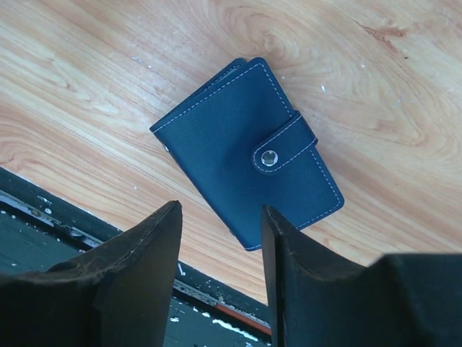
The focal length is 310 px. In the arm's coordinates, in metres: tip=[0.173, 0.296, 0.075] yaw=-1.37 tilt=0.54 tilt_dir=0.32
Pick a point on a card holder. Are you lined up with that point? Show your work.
Card holder: at (238, 139)
Where the gripper would land: (228, 176)
Offset right in the picture ≈ 0.006 m
Offset up in the picture ≈ 0.023 m
Picture right, in the arm's axes = (cos(yaw), sin(yaw)) = (cos(-1.37), sin(-1.37)) = (0.199, -0.980)
Picture up, in the arm's axes = (-sin(yaw), cos(yaw)) = (0.980, 0.199)
Move = offset right · picture right + offset up · picture up = 0.006 · (0.199, -0.980) + 0.023 · (0.980, 0.199) = (0.024, -0.001) m
Goal = tip + move = (0.173, 0.296) + (0.024, -0.001) = (0.197, 0.295) m
Length of the move = √(0.024² + (-0.001)²) = 0.024 m
Lined up (within 0.02 m)? 0.024 ≥ 0.02, so no
